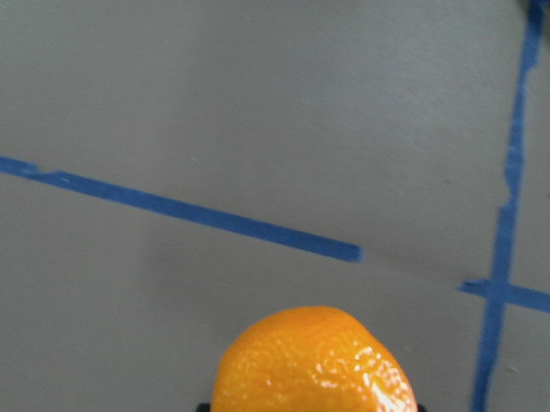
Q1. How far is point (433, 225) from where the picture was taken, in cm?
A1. Point (433, 225) sits about 21.8 cm away.

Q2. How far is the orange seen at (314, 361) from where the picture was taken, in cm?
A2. The orange seen at (314, 361) sits about 14.2 cm away.

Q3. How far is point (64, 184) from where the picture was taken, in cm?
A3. Point (64, 184) sits about 23.6 cm away.

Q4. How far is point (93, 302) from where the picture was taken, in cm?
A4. Point (93, 302) sits about 22.2 cm away.

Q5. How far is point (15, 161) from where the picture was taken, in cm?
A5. Point (15, 161) sits about 24.1 cm away.

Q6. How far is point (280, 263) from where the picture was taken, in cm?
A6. Point (280, 263) sits about 22.0 cm away.

